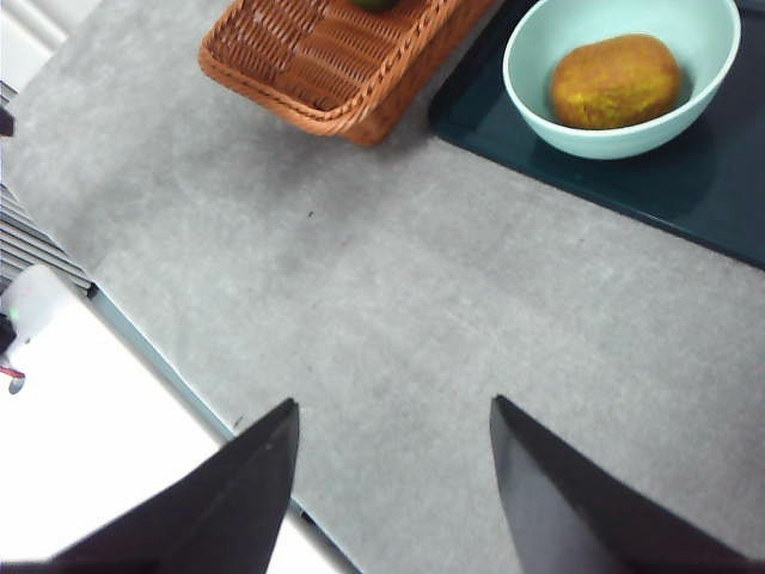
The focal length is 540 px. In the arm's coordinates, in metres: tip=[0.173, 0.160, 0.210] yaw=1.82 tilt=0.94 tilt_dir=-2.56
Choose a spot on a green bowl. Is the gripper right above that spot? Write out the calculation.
Green bowl: at (544, 101)
Spot straight below the gripper: (540, 507)
Gap right in the picture ~ 0.037 m
Gap up in the picture ~ 0.232 m
Picture right, in the arm's axes = (cos(yaw), sin(yaw)) = (cos(1.82), sin(1.82)) = (-0.247, 0.969)
Picture up, in the arm's axes = (-sin(yaw), cos(yaw)) = (-0.969, -0.247)
Move = gap right * picture right + gap up * picture up = 0.037 * (-0.247, 0.969) + 0.232 * (-0.969, -0.247) = (-0.234, -0.021) m
Goal = tip + move = (0.173, 0.160) + (-0.234, -0.021) = (-0.061, 0.139) m
Length of the move = sqrt((-0.234)**2 + (-0.021)**2) = 0.235 m
Lined up (within 0.02 m)? 0.235 >= 0.02, so no
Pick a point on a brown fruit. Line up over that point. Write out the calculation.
Brown fruit: at (616, 80)
Spot straight below the gripper: (540, 507)
Gap right in the picture ~ 0.077 m
Gap up in the picture ~ 0.209 m
Picture right, in the arm's axes = (cos(yaw), sin(yaw)) = (cos(1.82), sin(1.82)) = (-0.247, 0.969)
Picture up, in the arm's axes = (-sin(yaw), cos(yaw)) = (-0.969, -0.247)
Move = gap right * picture right + gap up * picture up = 0.077 * (-0.247, 0.969) + 0.209 * (-0.969, -0.247) = (-0.222, 0.023) m
Goal = tip + move = (0.173, 0.160) + (-0.222, 0.023) = (-0.049, 0.183) m
Length of the move = sqrt((-0.222)**2 + 0.023**2) = 0.223 m
Already lined up (within 0.02 m)? 0.223 >= 0.02, so no
